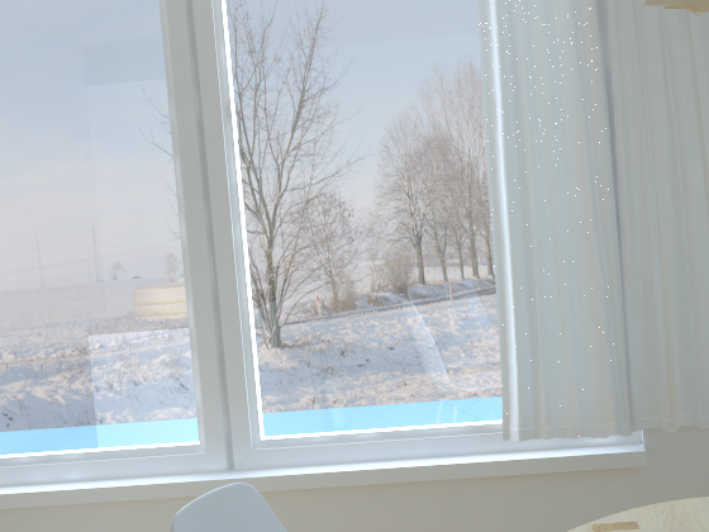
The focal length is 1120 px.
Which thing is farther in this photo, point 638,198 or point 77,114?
point 77,114

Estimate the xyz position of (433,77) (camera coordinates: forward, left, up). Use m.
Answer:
(3.65, -0.26, 0.62)

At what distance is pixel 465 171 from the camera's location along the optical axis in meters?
3.66

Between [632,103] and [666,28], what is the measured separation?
255 mm

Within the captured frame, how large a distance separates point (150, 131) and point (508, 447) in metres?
1.59

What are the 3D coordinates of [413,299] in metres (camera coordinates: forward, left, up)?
(3.72, -0.20, -0.11)

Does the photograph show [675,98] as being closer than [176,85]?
Yes

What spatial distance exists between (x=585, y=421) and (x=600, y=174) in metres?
0.76

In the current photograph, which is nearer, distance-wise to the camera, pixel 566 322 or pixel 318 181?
pixel 566 322

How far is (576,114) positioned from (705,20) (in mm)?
493

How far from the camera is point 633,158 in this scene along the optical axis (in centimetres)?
341

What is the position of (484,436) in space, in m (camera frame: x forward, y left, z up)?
(3.68, -0.43, -0.56)

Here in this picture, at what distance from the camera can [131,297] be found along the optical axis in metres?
3.86

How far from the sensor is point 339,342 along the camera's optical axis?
3766 mm

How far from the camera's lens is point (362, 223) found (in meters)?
3.72

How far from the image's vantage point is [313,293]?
3.77 meters

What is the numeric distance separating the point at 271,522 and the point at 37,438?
1.96m

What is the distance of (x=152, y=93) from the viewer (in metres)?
3.80

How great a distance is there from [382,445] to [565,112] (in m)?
1.24

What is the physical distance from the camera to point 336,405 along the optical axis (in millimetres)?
3783

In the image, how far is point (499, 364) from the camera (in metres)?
3.69
